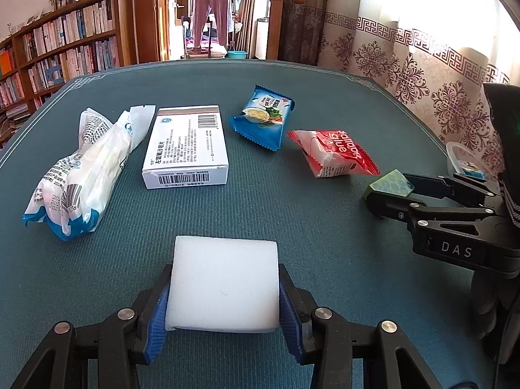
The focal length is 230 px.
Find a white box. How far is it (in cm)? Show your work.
Pixel: (186, 152)
Opposite edges: (147, 149), (225, 144)
Size in the image = √((225 − 147)² + (149 − 144)²) = 78 px
Real size ≈ 6.2 cm
Depth = focal length × real size / size in the image = 230 × 6.2 / 78 = 18.3 cm
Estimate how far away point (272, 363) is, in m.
0.098
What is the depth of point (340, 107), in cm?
29.5
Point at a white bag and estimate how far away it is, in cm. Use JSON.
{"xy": [71, 198], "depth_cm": 11.0}
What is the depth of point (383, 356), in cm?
4.9
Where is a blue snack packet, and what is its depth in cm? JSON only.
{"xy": [267, 110], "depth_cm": 21.9}
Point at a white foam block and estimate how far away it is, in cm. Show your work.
Pixel: (224, 286)
Opposite edges: (170, 283), (278, 286)
Size in the image = √((278 − 170)² + (286 − 283)²) = 108 px
Real size ≈ 4.8 cm
Depth = focal length × real size / size in the image = 230 × 4.8 / 108 = 10.2 cm
